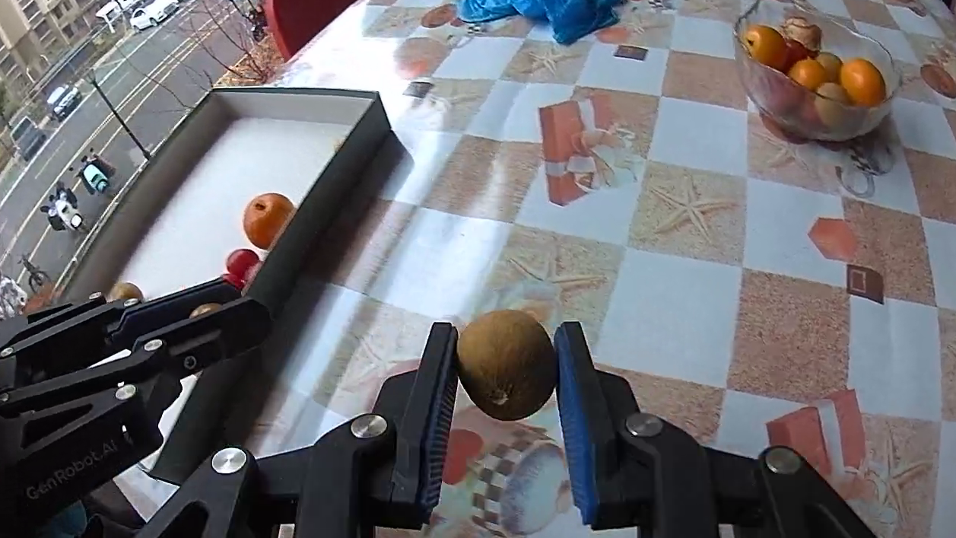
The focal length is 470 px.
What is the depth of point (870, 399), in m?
0.158
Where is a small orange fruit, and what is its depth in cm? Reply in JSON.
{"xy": [863, 84], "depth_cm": 21.9}
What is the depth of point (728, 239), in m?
0.229
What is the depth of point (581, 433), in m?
0.079
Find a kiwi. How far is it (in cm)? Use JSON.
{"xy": [508, 361], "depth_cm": 10.9}
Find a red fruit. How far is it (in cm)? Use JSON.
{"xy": [242, 259], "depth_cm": 25.7}
